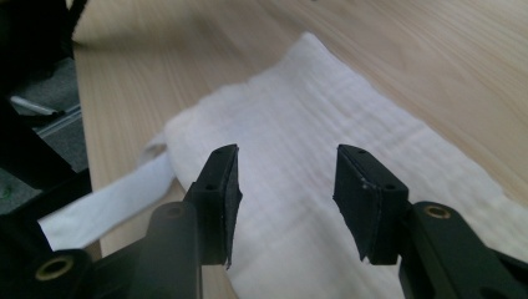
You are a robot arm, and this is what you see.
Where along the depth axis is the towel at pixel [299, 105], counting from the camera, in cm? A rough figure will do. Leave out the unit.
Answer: 19
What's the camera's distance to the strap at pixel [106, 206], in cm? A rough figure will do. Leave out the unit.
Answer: 18
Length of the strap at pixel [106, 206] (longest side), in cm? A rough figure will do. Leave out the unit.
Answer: 9
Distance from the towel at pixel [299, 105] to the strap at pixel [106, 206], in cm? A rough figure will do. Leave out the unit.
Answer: 15
